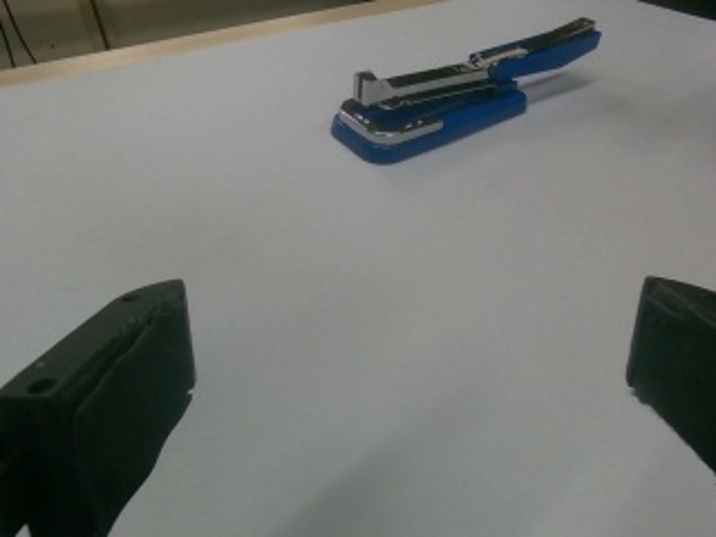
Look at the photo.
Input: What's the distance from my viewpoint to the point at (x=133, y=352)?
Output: Maybe 72mm.
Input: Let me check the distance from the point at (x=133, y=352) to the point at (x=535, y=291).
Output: I get 176mm.
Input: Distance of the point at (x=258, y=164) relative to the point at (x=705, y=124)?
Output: I'd say 301mm.
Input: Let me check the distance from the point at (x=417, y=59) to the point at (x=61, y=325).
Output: Just about 325mm.
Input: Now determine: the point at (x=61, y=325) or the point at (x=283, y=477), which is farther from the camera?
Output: It's the point at (x=61, y=325).
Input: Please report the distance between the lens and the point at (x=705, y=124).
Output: The camera is 328mm from the point at (x=705, y=124).
